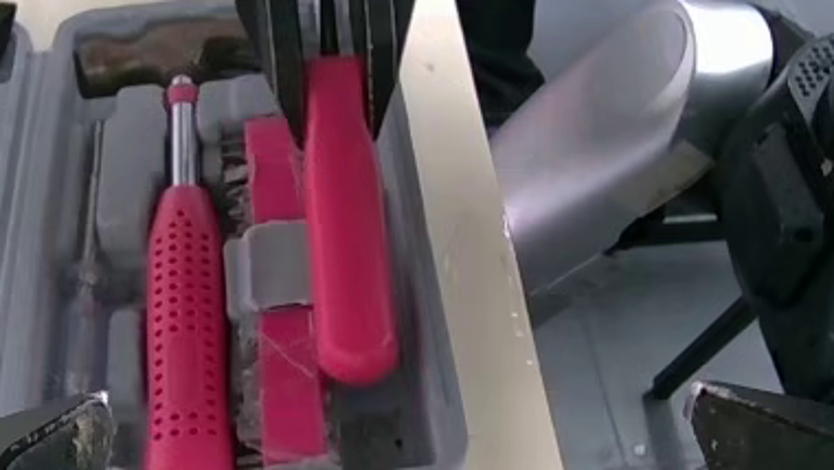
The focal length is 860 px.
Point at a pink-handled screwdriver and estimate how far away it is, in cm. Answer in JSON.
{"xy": [187, 455], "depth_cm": 21.2}
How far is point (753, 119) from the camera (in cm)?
34.1
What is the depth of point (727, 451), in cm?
9.8
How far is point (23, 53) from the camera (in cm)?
29.5
